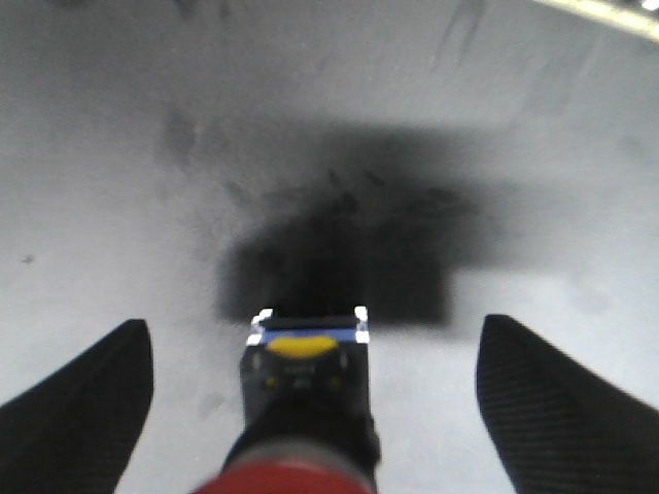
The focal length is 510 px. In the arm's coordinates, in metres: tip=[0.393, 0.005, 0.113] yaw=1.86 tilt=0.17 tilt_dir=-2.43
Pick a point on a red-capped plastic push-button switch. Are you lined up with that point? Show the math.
Red-capped plastic push-button switch: at (304, 422)
Where the gripper would land: (318, 351)
Gap right in the picture ≈ -0.001 m
Gap up in the picture ≈ -0.008 m
Picture right, in the arm's axes = (cos(yaw), sin(yaw)) = (cos(1.86), sin(1.86)) = (-0.285, 0.958)
Picture up, in the arm's axes = (-sin(yaw), cos(yaw)) = (-0.958, -0.285)
Move = gap right × picture right + gap up × picture up = -0.001 × (-0.285, 0.958) + (-0.008) × (-0.958, -0.285) = (0.008, 0.001) m
Goal = tip + move = (0.393, 0.005) + (0.008, 0.001) = (0.401, 0.006) m
Distance to move = √(0.008² + 0.001²) = 0.008 m
Lined up (within 0.02 m)? 0.008 < 0.02, so yes
